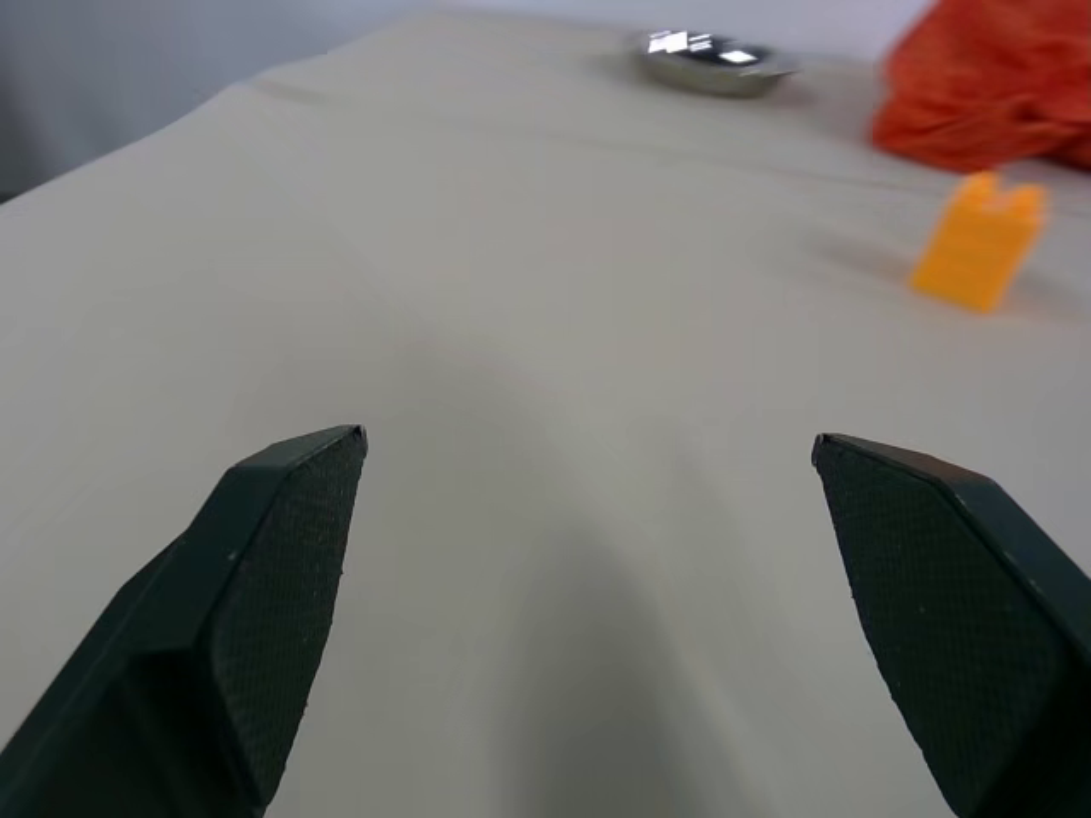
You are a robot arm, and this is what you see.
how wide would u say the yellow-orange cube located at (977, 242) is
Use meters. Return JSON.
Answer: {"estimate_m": 0.033}
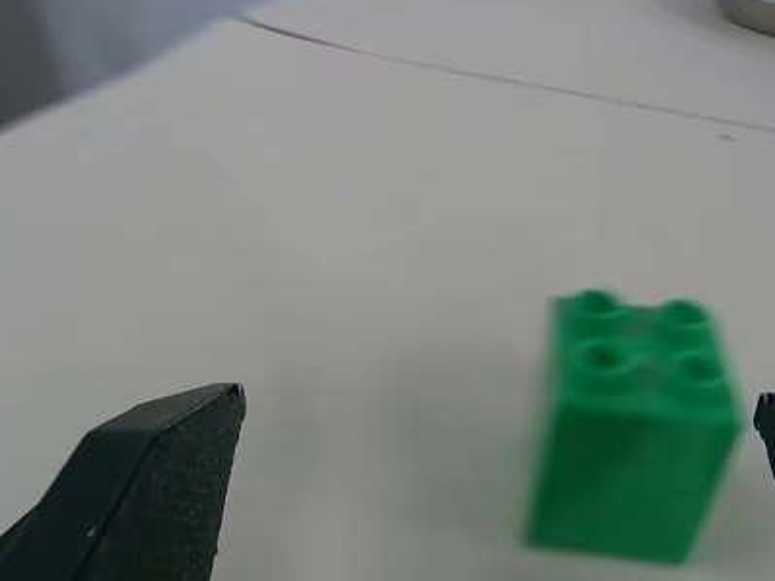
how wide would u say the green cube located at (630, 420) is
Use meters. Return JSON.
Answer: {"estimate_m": 0.030}
